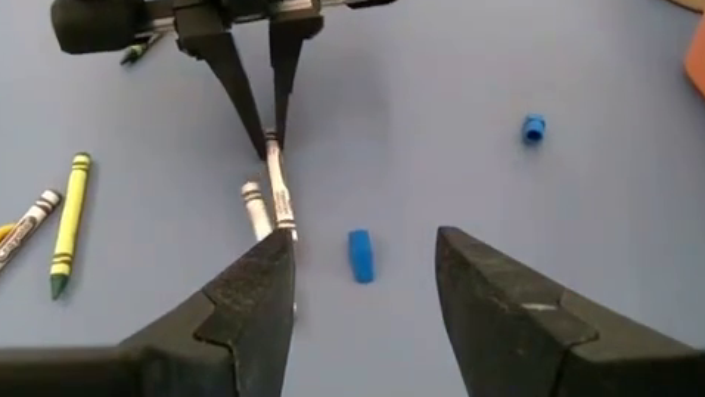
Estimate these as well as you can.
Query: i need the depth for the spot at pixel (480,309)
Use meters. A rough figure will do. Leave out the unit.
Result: 0.08
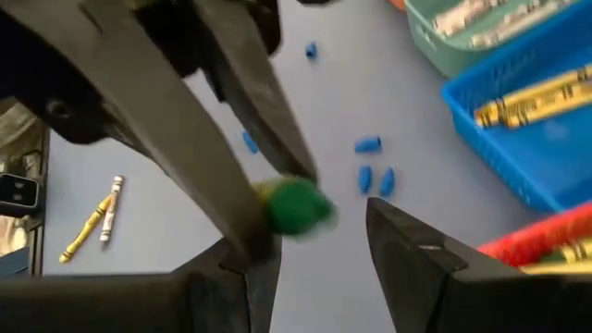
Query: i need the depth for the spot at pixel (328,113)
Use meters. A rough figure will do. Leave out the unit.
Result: 0.31
